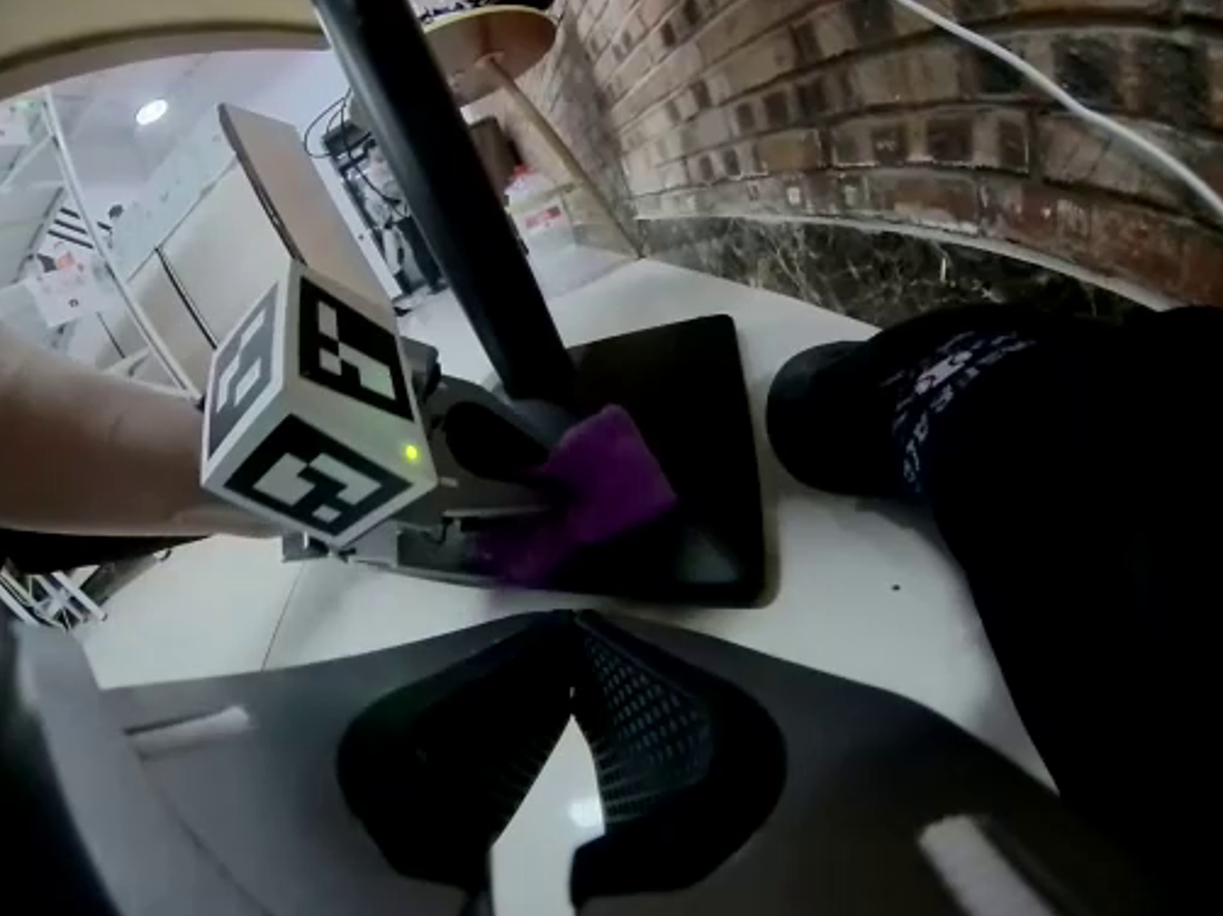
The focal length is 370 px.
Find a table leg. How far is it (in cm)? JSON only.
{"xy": [520, 103], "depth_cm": 78.6}
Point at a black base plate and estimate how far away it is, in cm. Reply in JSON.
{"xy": [676, 376], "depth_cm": 36.7}
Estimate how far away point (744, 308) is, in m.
0.524
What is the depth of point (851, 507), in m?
0.220
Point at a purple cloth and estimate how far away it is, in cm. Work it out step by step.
Pixel: (607, 476)
Edge pixels: (483, 549), (649, 452)
Size in pixels = √((649 − 483)² + (549 − 452)²) = 192 px
Physical size ≈ 12.9 cm
Depth = focal length × physical size / size in pixels = 370 × 12.9 / 192 = 24.9 cm
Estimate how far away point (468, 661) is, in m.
0.072
